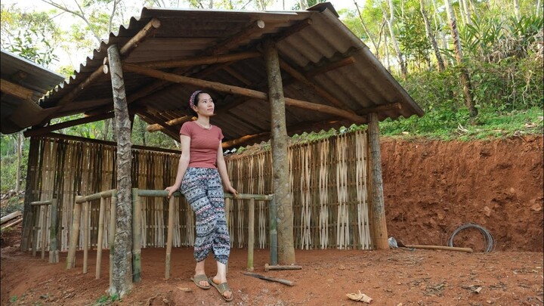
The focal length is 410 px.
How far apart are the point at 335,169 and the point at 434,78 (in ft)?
16.6

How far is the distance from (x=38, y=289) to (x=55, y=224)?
3.91 feet

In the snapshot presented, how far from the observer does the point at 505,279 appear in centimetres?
385

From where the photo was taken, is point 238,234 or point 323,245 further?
point 238,234

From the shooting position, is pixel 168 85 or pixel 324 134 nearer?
pixel 168 85

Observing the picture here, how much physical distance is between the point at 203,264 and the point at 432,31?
11.4m

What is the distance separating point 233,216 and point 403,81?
690cm

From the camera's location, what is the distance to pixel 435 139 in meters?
8.13

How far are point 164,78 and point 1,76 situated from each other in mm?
2136

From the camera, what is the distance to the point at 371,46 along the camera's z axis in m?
23.1

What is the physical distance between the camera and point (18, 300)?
15.1 feet

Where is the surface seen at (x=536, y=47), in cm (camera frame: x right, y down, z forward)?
(490, -196, 757)

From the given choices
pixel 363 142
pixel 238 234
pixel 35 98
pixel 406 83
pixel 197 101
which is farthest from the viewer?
pixel 406 83

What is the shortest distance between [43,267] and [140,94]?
2.94 metres

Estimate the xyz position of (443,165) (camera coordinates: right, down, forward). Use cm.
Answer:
(325, 23, 773)

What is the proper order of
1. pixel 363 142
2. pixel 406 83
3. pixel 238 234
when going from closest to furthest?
1. pixel 363 142
2. pixel 238 234
3. pixel 406 83

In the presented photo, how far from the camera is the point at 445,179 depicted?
7625 millimetres

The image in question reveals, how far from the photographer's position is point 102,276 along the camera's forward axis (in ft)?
14.9

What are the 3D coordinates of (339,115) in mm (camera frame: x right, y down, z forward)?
(1125, -616, 6781)

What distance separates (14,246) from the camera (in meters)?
7.59

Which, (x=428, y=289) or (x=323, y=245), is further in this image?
(x=323, y=245)

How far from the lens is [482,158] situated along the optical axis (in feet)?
23.6

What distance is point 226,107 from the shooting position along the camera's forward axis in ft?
23.4
